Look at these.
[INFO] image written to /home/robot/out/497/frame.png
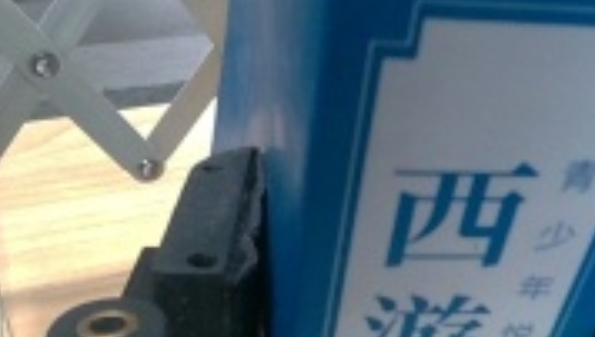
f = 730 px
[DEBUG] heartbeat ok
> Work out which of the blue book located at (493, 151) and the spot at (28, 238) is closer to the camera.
The blue book located at (493, 151)
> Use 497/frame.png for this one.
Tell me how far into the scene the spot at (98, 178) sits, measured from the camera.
34.5 cm
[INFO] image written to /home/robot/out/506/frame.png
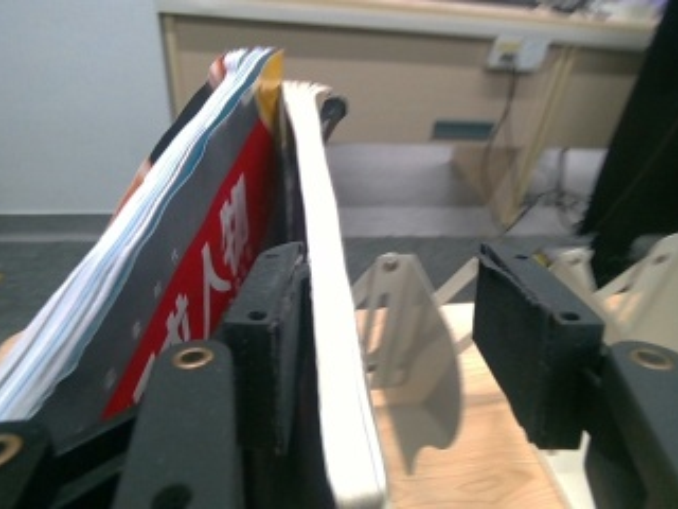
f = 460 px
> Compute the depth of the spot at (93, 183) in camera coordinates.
145.3 cm
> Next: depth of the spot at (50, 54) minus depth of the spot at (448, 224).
-61.7 cm
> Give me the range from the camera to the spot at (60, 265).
142.3 cm
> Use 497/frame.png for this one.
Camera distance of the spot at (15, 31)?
23.2 cm
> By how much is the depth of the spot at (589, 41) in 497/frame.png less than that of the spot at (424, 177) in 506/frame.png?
207.0 cm
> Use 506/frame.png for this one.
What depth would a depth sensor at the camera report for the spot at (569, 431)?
7.6 cm
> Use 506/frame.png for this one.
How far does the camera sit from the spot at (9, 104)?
126.8 cm
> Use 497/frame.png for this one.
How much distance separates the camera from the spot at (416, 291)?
6.2 cm
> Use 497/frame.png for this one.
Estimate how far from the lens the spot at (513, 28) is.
4.8 cm
